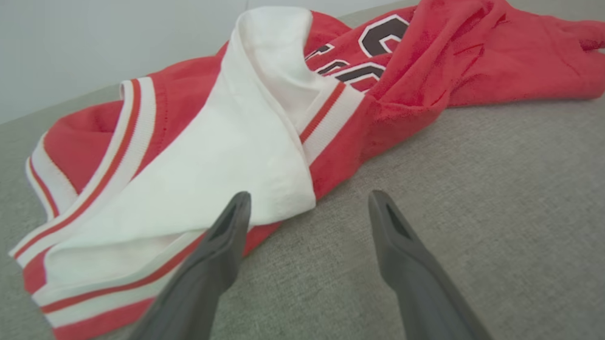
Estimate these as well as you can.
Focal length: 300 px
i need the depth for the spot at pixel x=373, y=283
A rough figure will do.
~12 centimetres

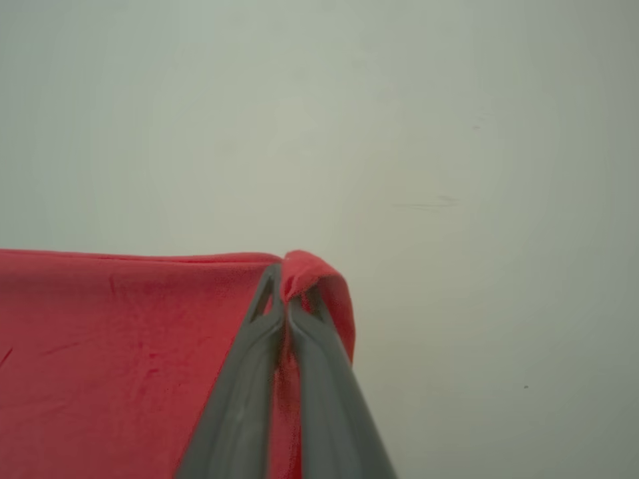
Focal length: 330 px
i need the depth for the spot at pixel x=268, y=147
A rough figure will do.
~55 centimetres

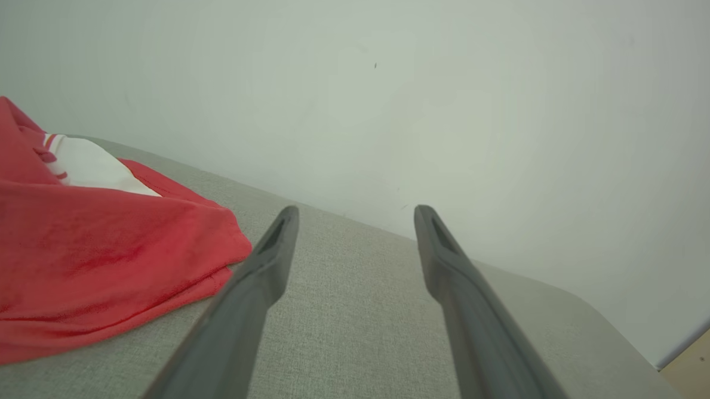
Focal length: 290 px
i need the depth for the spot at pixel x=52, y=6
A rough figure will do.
~46 centimetres

